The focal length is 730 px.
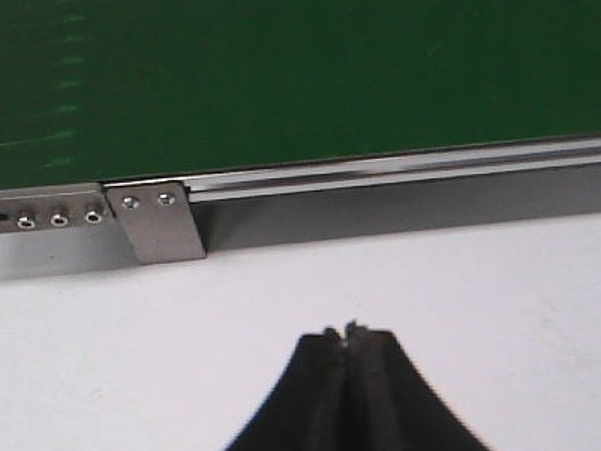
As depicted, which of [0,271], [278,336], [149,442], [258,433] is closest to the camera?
[258,433]

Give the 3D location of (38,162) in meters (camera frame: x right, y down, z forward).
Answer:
(-0.116, -0.028, 0.333)

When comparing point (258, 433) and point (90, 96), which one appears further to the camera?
point (90, 96)

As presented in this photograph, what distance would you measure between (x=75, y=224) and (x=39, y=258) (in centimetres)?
6.5

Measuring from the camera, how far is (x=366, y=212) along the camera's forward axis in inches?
15.53

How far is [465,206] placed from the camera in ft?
1.288

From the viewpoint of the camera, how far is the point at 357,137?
33.2cm

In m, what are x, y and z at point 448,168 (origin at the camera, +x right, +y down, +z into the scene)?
(0.068, -0.026, 0.334)

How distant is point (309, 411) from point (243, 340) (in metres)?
0.270

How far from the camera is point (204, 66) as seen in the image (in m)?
0.359

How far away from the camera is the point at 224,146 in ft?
1.094

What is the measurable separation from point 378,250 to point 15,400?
18.7cm

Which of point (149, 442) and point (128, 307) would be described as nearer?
point (149, 442)

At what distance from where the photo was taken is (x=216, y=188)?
13.11 inches

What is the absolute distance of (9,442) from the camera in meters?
0.341

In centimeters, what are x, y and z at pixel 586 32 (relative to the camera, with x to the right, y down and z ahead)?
(14.2, -9.6, 35.7)

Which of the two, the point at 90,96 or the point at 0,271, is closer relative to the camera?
the point at 90,96

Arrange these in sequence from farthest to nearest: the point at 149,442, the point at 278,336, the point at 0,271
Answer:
the point at 0,271 → the point at 278,336 → the point at 149,442

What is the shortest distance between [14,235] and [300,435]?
344 mm

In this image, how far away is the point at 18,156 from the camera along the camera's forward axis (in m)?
0.335

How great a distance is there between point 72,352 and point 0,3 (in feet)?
0.597

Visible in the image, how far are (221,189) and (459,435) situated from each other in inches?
10.18

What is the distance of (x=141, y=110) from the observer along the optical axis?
34.7cm
